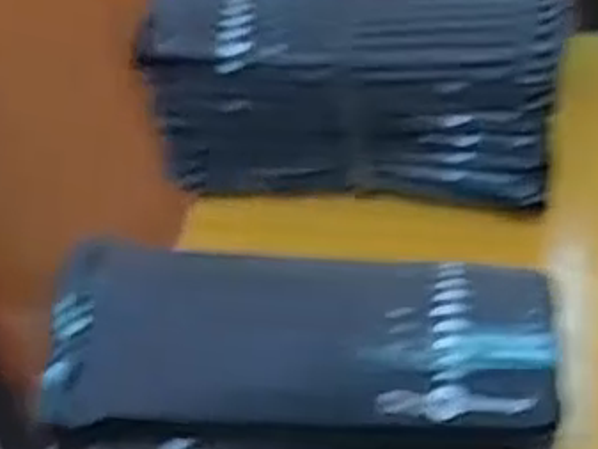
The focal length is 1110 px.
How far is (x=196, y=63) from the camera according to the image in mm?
543

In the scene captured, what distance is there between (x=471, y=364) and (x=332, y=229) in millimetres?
203

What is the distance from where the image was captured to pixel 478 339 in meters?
0.428

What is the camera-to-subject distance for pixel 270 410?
0.438 metres

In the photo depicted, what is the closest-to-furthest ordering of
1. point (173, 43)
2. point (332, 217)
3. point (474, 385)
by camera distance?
1. point (474, 385)
2. point (173, 43)
3. point (332, 217)

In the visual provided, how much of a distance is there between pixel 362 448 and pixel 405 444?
17mm

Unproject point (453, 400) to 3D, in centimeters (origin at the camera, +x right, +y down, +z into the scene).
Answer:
(6.0, 6.8, 42.5)

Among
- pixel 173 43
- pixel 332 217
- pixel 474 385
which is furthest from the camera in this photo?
pixel 332 217

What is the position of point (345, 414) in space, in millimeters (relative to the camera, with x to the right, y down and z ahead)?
(18, 75, 435)

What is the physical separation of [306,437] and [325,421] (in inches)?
0.50

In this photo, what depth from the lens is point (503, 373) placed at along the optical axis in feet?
1.399

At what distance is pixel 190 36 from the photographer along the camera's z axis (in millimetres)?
540

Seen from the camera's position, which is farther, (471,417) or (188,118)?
(188,118)

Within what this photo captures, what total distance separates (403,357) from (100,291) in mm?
129

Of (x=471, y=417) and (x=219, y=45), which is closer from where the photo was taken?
(x=471, y=417)

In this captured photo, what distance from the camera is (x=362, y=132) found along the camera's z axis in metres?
0.562

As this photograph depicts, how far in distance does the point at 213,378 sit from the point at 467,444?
105 millimetres

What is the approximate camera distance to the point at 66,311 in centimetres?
46.3

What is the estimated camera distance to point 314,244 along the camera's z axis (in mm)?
617

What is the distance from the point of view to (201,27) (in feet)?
1.778

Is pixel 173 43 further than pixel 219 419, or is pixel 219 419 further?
pixel 173 43

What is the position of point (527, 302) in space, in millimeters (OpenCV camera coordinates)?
(92, 31, 437)

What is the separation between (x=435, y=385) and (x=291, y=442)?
63 mm
